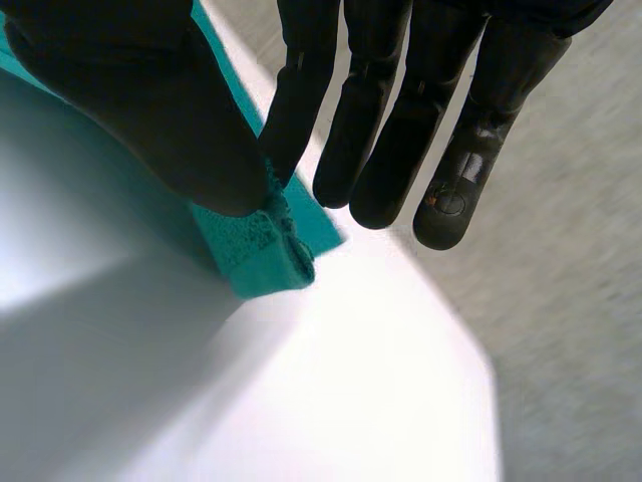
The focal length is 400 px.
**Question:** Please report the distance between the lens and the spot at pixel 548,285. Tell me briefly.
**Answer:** 23.7 inches or so.

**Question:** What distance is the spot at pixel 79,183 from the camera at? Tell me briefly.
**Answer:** Roughly 9.2 inches from the viewpoint.

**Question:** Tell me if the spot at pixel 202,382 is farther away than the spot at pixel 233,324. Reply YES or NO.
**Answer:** NO

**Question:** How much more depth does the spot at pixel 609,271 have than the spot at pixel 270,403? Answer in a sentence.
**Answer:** It's 12.6 inches deeper.

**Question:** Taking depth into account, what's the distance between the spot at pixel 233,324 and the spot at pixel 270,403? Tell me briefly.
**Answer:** approx 2.2 inches

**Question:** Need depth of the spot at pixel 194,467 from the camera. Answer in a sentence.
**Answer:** It's about 7.5 inches away.

